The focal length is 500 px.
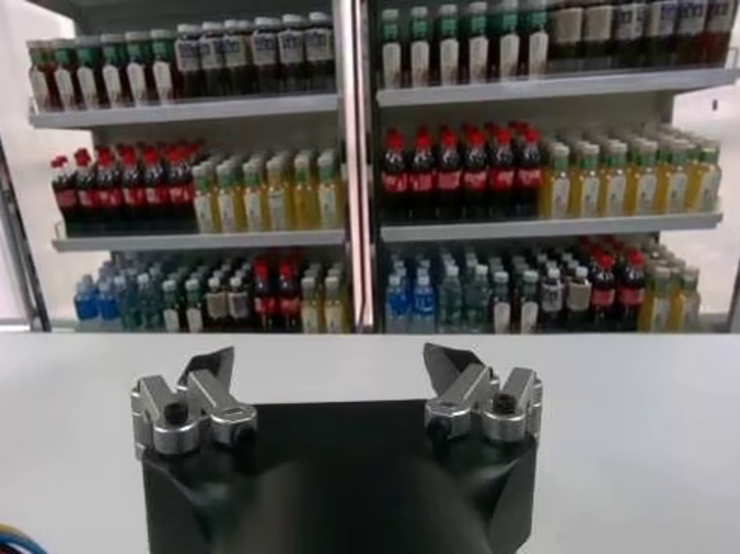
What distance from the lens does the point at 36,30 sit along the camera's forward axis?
1915mm

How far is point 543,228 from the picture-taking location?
1.352m

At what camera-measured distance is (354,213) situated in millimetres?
1289

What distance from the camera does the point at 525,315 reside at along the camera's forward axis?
4.698 feet

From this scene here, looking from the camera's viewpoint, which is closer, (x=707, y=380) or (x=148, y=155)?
(x=707, y=380)

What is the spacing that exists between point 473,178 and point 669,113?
2.439 ft

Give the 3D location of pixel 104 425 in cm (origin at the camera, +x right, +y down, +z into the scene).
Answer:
(-24.6, 13.7, 44.5)

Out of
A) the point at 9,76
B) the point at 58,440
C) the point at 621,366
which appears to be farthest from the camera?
the point at 9,76

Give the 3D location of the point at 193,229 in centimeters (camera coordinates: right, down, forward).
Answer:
(-52.0, -13.9, 144.3)

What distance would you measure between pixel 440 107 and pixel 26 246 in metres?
1.322

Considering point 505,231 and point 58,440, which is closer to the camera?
point 58,440

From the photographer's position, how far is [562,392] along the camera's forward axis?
0.480m

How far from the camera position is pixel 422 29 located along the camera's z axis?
1304 mm

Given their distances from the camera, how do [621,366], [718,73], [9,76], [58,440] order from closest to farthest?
[58,440] → [621,366] → [718,73] → [9,76]

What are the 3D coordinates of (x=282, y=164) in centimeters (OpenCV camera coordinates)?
(-25.0, -31.8, 140.8)

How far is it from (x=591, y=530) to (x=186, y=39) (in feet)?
4.667

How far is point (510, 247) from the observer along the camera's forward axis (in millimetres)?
1637

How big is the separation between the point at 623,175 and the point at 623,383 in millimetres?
1008

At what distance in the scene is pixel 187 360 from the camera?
1.819 feet

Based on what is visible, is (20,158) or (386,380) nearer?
(386,380)

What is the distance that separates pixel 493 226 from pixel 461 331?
320 millimetres

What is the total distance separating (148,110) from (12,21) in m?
1.146

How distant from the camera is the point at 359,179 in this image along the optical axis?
1.267 m
